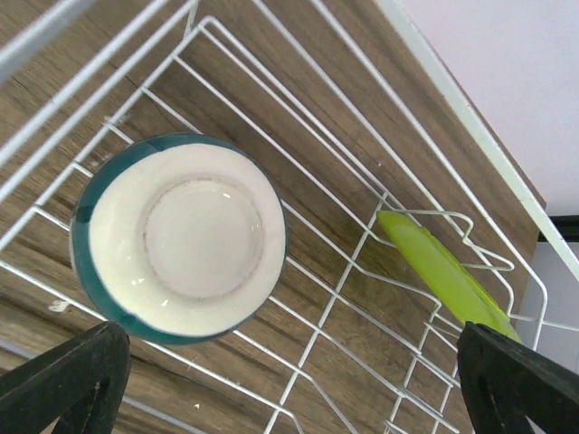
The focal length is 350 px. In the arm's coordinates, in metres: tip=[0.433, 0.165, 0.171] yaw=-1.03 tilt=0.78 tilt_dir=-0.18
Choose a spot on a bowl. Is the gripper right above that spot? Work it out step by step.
Bowl: pixel (179, 240)
Where the gripper would land: (199, 309)
Offset right in the image ≈ -0.012 m
Offset up in the image ≈ 0.031 m
Image right, in the arm's axes = (cos(yaw), sin(yaw)) = (cos(-1.03), sin(-1.03)) = (0.515, -0.857)
Image up, in the arm's axes = (-sin(yaw), cos(yaw)) = (0.857, 0.515)
Move = offset right × image right + offset up × image up = -0.012 × (0.515, -0.857) + 0.031 × (0.857, 0.515) = (0.020, 0.026) m
Goal = tip + move = (0.433, 0.165) + (0.020, 0.026) = (0.453, 0.191) m
Distance to move = √(0.020² + 0.026²) = 0.033 m
Lined up (within 0.02 m)? 0.033 ≥ 0.02, so no
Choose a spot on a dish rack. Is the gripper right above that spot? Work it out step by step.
Dish rack: pixel (33, 38)
Where the gripper would land: (199, 309)
Offset right in the image ≈ -0.065 m
Offset up in the image ≈ 0.084 m
Image right, in the arm's axes = (cos(yaw), sin(yaw)) = (cos(-1.03), sin(-1.03)) = (0.515, -0.857)
Image up, in the arm's axes = (-sin(yaw), cos(yaw)) = (0.857, 0.515)
Move = offset right × image right + offset up × image up = -0.065 × (0.515, -0.857) + 0.084 × (0.857, 0.515) = (0.039, 0.099) m
Goal = tip + move = (0.433, 0.165) + (0.039, 0.099) = (0.472, 0.264) m
Distance to move = √(0.039² + 0.099²) = 0.106 m
Lined up (within 0.02 m)? 0.106 ≥ 0.02, so no
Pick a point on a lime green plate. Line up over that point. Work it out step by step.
Lime green plate: pixel (435, 264)
Where the gripper would land: (199, 309)
Offset right in the image ≈ 0.139 m
Offset up in the image ≈ 0.019 m
Image right, in the arm's axes = (cos(yaw), sin(yaw)) = (cos(-1.03), sin(-1.03)) = (0.515, -0.857)
Image up, in the arm's axes = (-sin(yaw), cos(yaw)) = (0.857, 0.515)
Move = offset right × image right + offset up × image up = 0.139 × (0.515, -0.857) + 0.019 × (0.857, 0.515) = (0.088, -0.109) m
Goal = tip + move = (0.433, 0.165) + (0.088, -0.109) = (0.521, 0.056) m
Distance to move = √(0.088² + (-0.109)²) = 0.140 m
Lined up before moving (within 0.02 m)? 0.140 ≥ 0.02, so no
